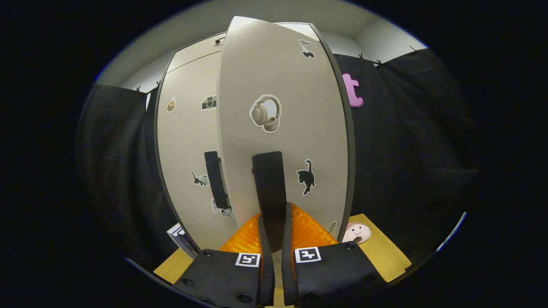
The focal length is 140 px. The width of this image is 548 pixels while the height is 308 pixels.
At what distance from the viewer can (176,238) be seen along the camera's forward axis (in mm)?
254

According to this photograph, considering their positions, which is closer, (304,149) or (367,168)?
(304,149)

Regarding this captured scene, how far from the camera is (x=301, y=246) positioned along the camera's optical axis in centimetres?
7.3

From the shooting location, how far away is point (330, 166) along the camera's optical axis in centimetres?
16.0

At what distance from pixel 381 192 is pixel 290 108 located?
932 mm

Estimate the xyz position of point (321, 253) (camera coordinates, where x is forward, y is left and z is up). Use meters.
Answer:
(0.060, -0.028, -0.066)

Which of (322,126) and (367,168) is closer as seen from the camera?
(322,126)

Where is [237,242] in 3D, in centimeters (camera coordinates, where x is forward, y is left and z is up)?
(7.8, 2.7, -6.9)

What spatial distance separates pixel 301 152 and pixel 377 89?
928mm

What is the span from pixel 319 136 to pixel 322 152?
0.021 meters

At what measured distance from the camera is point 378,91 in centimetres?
60.6

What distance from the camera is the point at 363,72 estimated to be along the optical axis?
1.998 ft

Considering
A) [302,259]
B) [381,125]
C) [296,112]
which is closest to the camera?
[302,259]

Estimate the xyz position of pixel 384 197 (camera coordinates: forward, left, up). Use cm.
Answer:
(67.7, -74.2, -30.9)

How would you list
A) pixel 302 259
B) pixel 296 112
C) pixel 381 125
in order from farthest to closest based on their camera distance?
pixel 381 125
pixel 296 112
pixel 302 259

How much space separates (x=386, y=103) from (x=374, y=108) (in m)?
0.113

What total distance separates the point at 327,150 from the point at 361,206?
2.842 feet

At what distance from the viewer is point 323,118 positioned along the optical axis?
0.501 feet

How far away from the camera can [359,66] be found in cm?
60.6

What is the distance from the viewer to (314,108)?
0.148 m

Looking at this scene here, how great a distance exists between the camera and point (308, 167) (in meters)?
0.152

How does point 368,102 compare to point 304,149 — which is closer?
point 304,149

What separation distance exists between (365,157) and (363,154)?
28 millimetres
